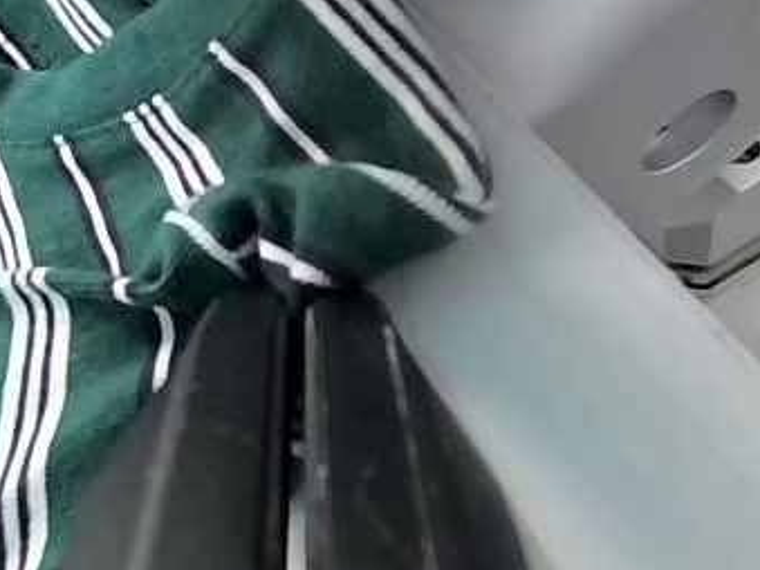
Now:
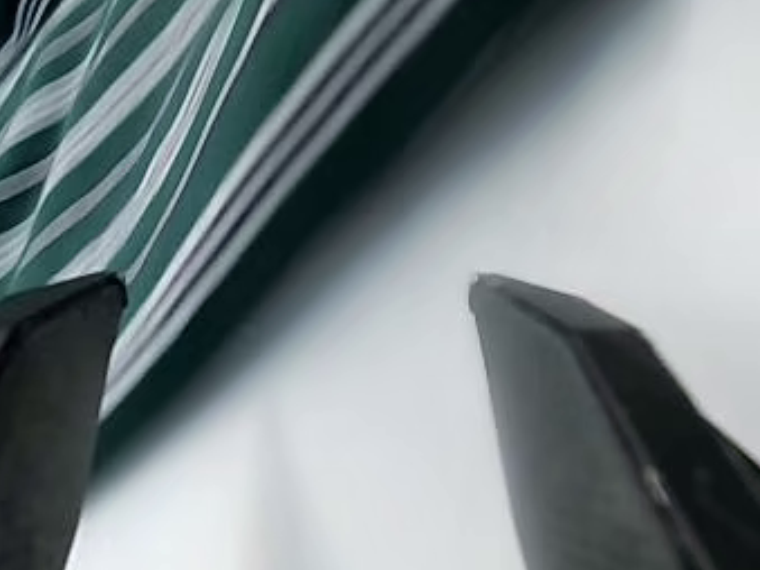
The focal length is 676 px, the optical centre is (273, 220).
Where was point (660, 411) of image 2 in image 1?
on the gripper
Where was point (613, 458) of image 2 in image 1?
on the gripper
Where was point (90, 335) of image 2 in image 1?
on the gripper
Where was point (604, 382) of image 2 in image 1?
on the gripper
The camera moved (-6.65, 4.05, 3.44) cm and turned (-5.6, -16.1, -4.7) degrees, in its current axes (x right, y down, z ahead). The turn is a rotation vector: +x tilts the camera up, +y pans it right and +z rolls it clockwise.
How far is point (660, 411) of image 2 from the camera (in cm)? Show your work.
Same point in image 1: it moves with the camera, so can't triangulate
Depth by eye ~ 6.1 cm
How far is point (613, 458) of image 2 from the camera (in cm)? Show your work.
Same point in image 1: it moves with the camera, so can't triangulate
Depth by eye ~ 6.1 cm
